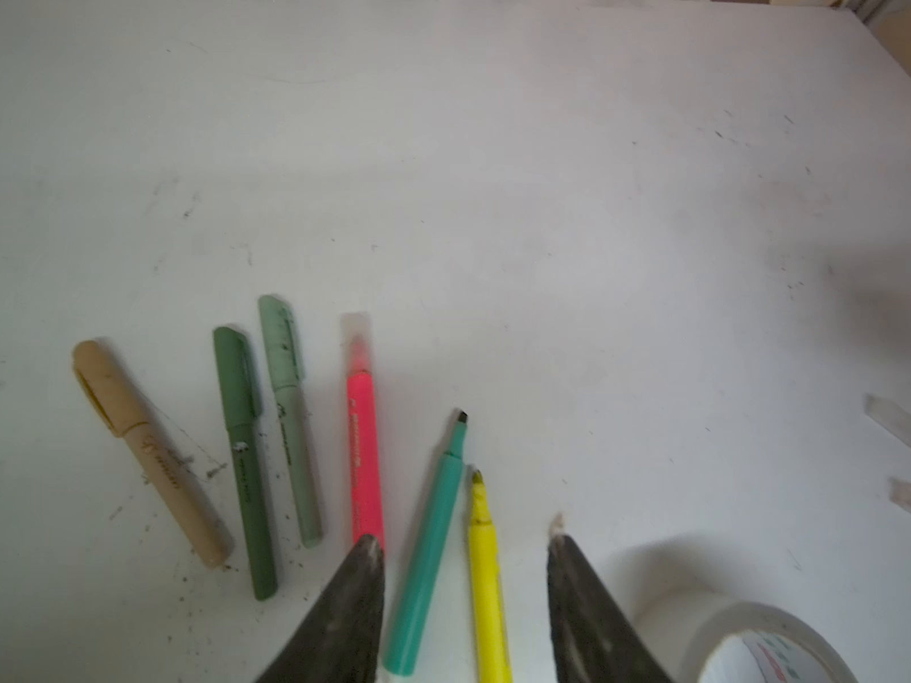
the tape at x=713, y=638 along-axis offset from fingertips = 1.2 inches
end effector lateral offset to the tan pen at x=105, y=385 = left: 7.4 inches
gripper advance to level with the dark green pen at x=230, y=345 = 5.3 inches
the yellow marker at x=492, y=650 relative offset (hand frame) = right: 0.5 inches, down: 4.5 inches and forward: 1.5 inches
wrist-cam end effector alignment to the tape at x=713, y=638 = right: 4.2 inches and down: 3.7 inches
L/R offset from the fingertips to the pink marker at x=367, y=513 = left: 1.9 inches
the grey-green pen at x=276, y=319 offset from fingertips along pointing direction = 5.9 inches
